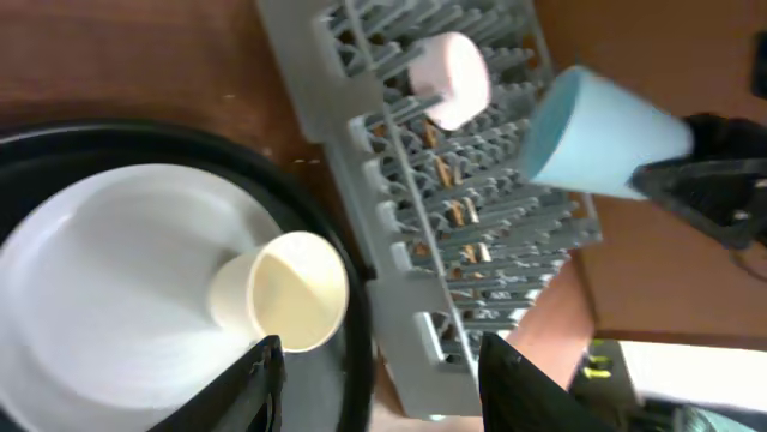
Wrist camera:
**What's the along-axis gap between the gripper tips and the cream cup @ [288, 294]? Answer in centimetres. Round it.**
18 centimetres

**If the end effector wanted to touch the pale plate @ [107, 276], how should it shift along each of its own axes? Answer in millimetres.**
Left: 179 millimetres / down: 72 millimetres / forward: 136 millimetres

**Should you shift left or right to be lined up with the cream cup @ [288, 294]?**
Left

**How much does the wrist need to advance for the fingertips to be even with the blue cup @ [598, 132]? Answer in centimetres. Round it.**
16 centimetres

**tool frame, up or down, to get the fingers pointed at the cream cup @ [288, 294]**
Down

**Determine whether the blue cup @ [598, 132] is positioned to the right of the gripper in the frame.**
Yes

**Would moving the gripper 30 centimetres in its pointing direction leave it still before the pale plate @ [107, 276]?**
No

